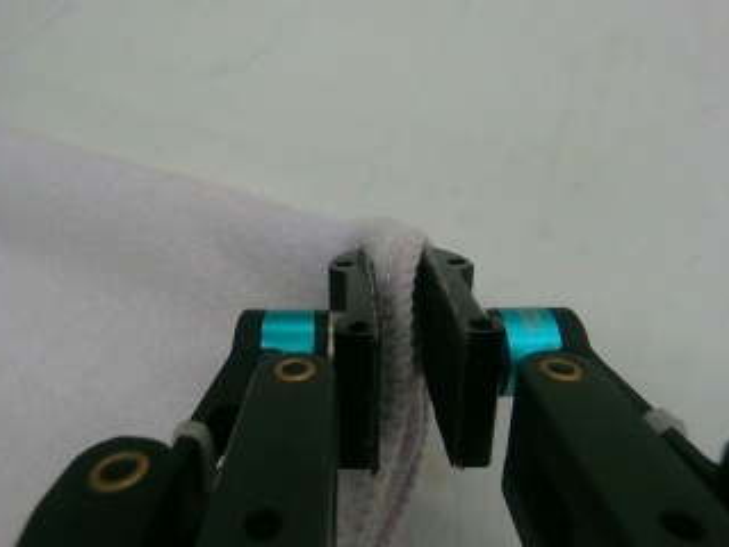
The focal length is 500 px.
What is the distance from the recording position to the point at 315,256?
5.20 inches

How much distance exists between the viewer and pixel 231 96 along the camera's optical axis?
19.9cm

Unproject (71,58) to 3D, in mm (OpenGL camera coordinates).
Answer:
(-140, 103, -229)

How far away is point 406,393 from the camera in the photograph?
9.4 cm

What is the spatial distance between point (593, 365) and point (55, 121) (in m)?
0.23

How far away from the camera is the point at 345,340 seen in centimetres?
7.5

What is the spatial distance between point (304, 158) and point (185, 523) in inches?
5.51

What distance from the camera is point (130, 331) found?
0.14 m

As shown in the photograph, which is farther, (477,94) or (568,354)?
(477,94)

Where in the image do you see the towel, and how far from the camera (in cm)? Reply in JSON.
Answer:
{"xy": [35, 283], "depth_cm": 15.8}

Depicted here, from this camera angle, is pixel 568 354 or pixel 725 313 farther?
pixel 725 313

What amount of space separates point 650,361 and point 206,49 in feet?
0.69

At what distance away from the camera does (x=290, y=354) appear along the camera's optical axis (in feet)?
0.24

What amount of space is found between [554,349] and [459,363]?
0.049ft

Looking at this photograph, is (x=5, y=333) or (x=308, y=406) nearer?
(x=308, y=406)

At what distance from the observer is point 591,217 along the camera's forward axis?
0.15 metres

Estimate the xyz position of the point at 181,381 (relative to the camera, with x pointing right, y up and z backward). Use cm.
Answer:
(-4.7, -2.8, -12.5)

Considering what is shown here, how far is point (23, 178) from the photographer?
16.8cm
